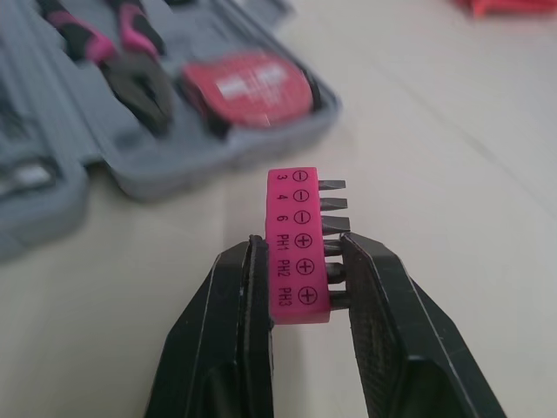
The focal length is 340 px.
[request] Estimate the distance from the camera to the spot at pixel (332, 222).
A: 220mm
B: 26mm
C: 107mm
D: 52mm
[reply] C
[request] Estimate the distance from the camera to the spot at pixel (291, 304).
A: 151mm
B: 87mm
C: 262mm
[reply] B
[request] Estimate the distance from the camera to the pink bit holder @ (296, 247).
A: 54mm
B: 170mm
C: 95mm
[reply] C
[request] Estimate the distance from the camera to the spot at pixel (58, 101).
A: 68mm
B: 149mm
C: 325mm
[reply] B
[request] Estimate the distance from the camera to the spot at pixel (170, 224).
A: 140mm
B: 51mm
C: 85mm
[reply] A
